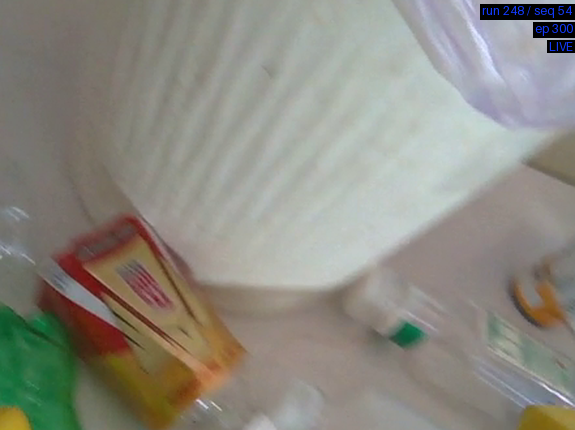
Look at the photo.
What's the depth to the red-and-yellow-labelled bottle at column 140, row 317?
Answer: 8.5 inches.
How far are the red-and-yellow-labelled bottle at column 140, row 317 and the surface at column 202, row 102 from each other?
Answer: 3.7 inches.
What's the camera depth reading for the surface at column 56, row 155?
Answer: 12.2 inches.
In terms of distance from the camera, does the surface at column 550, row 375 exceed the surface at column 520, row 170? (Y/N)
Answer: N.
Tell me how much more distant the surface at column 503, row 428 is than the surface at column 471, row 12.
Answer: 8.9 inches.
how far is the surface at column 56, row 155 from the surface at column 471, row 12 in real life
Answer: 10.2 inches.
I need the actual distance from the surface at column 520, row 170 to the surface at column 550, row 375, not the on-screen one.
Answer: 13.0 inches.
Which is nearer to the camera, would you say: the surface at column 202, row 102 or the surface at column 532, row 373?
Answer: The surface at column 202, row 102.
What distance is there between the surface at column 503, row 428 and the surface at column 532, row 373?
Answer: 2.2 inches.
